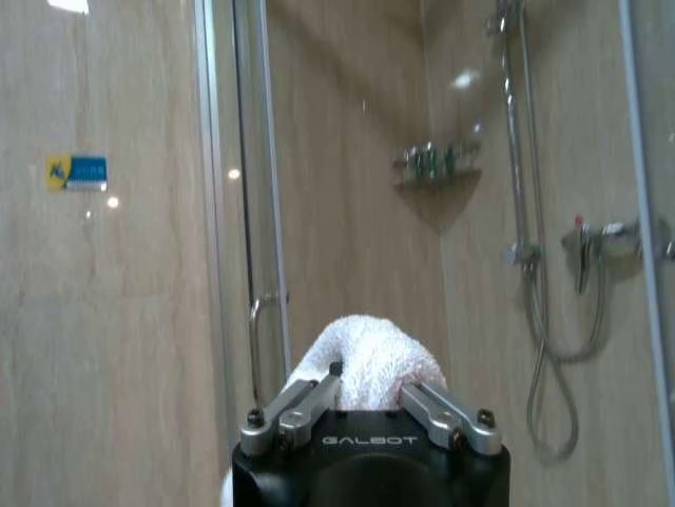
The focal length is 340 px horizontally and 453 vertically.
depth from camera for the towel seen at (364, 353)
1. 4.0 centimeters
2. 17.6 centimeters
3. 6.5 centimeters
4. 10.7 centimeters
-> 2
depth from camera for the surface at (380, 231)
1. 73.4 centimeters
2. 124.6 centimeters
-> 2
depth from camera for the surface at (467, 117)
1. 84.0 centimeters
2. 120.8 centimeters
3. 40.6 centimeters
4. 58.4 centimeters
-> 2
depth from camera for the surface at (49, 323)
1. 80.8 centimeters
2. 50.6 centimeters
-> 1
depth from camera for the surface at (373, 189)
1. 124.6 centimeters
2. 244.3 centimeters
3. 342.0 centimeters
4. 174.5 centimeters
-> 1
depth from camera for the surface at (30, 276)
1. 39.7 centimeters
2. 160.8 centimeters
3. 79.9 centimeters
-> 3
